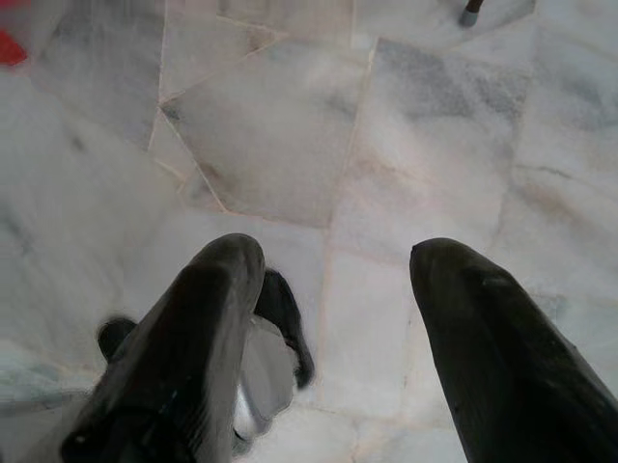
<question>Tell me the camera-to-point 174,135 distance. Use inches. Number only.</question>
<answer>25.3</answer>
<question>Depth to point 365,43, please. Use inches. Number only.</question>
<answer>25.7</answer>
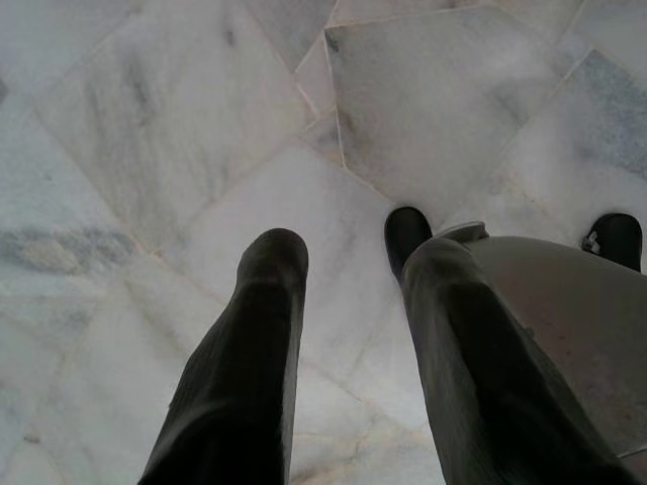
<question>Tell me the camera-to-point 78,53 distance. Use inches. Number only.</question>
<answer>26.0</answer>
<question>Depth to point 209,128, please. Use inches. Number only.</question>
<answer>25.5</answer>
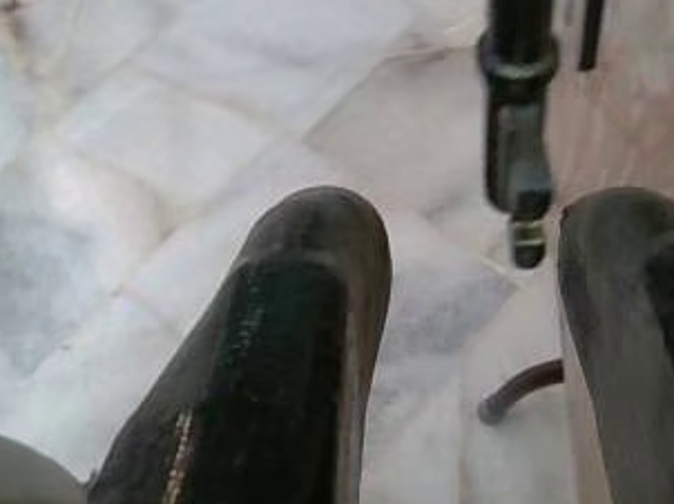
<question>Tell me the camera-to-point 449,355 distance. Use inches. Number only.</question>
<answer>37.4</answer>
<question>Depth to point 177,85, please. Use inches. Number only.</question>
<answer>47.8</answer>
